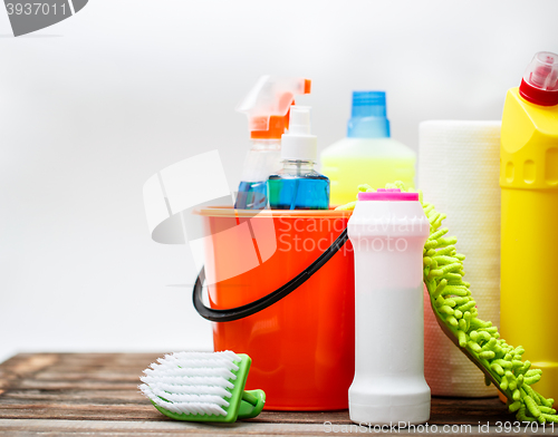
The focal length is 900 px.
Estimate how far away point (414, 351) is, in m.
0.83
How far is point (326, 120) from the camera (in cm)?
119.9
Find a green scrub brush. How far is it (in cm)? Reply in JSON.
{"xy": [202, 387], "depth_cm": 82.1}
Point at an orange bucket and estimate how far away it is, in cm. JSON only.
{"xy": [297, 319], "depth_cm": 87.8}
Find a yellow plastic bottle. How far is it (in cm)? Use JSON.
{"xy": [366, 152], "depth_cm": 101.8}
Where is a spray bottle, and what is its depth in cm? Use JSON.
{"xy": [266, 134], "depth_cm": 93.8}
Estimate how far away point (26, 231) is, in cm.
123.9
